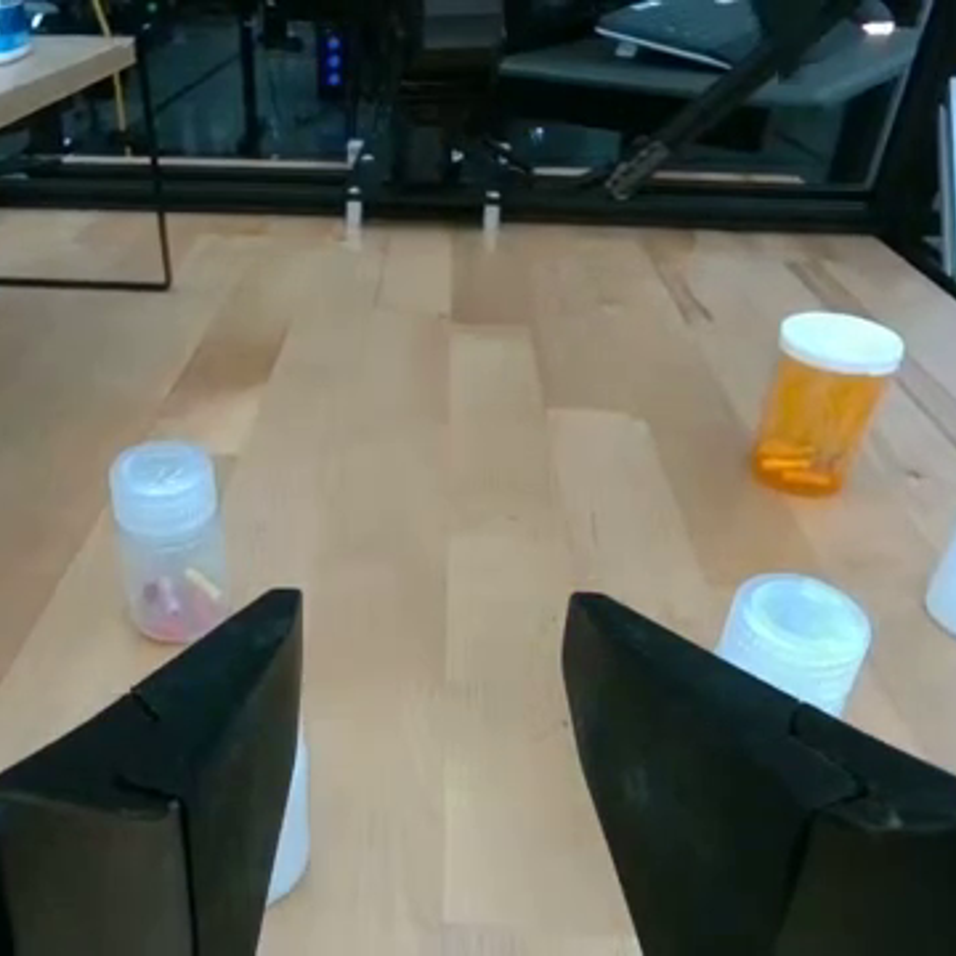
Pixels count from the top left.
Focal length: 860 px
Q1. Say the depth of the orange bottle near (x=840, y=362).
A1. 330mm

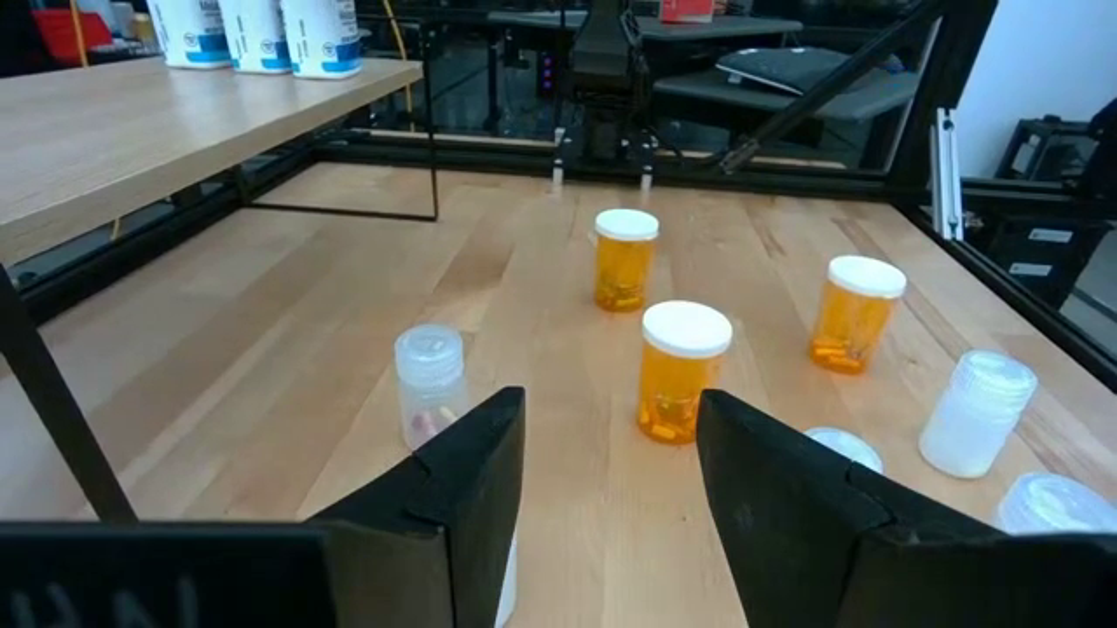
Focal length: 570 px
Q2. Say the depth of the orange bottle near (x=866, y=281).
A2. 343mm

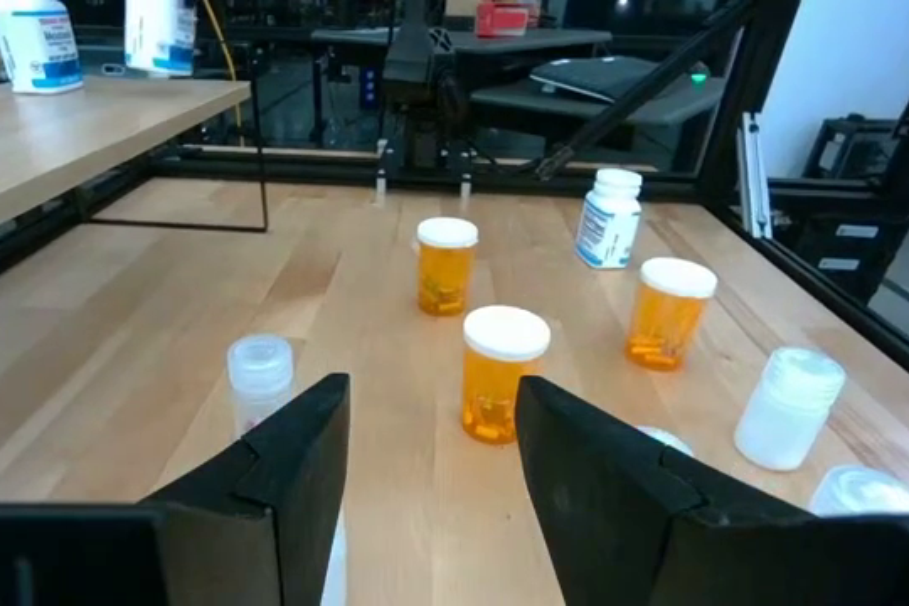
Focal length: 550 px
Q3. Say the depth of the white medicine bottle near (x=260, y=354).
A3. 272mm

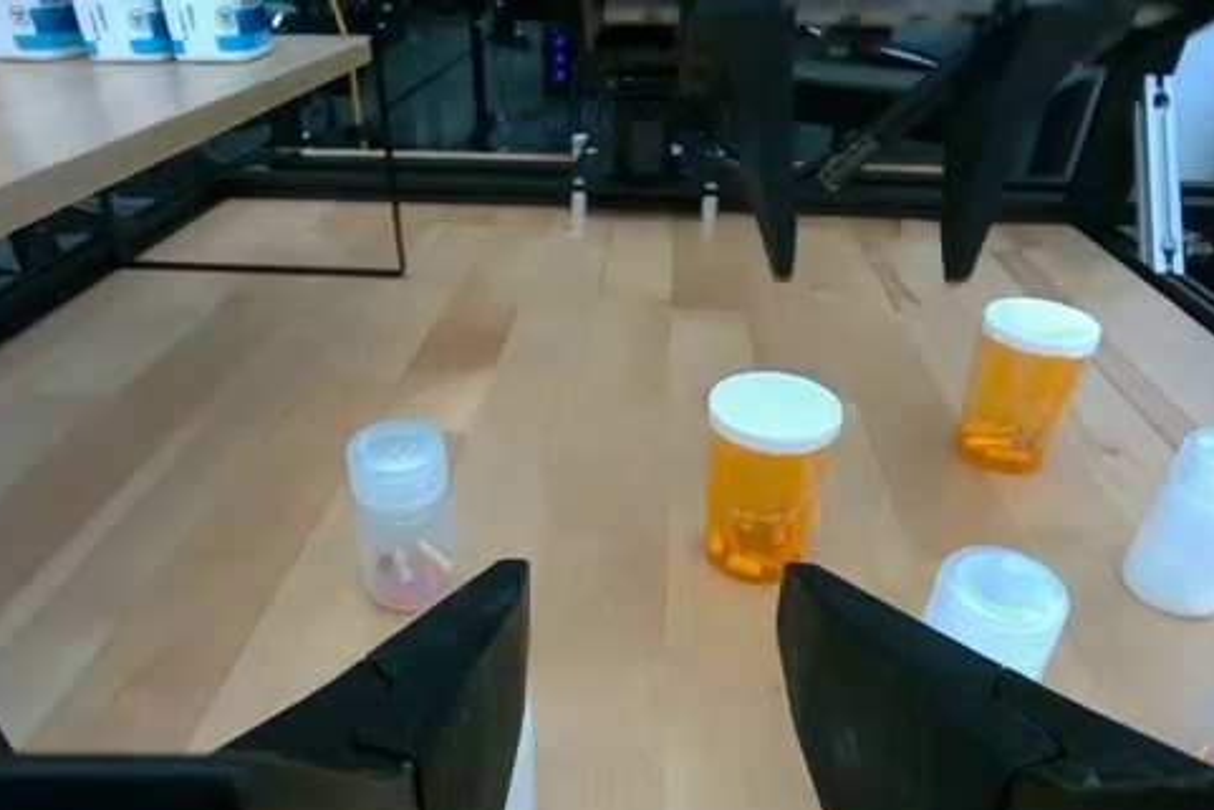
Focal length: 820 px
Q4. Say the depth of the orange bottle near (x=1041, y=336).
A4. 333mm

